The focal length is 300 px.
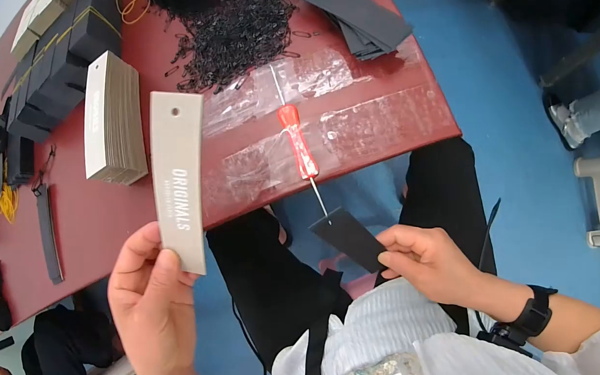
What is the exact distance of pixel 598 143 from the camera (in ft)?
2.386

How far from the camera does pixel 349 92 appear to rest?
243 mm

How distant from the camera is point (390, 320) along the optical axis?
0.321 m

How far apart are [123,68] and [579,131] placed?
1.243 m

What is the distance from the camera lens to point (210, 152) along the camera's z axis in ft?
0.857

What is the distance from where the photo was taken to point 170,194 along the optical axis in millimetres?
174

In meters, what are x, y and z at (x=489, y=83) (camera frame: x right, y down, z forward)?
(0.664, -0.404, 0.887)

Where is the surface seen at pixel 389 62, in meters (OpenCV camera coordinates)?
(0.074, -0.111, 0.238)

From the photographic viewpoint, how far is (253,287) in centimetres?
47.4

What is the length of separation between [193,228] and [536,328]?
0.321m

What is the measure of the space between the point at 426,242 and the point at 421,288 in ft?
0.145

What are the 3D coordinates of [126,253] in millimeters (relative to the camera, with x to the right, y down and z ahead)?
(-127, 42, 187)

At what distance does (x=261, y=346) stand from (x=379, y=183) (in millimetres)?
633

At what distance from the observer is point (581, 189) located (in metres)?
0.791

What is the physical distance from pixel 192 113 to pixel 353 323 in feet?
1.017

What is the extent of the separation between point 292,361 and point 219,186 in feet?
0.913

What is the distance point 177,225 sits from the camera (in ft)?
0.605

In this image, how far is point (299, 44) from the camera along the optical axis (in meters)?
0.257
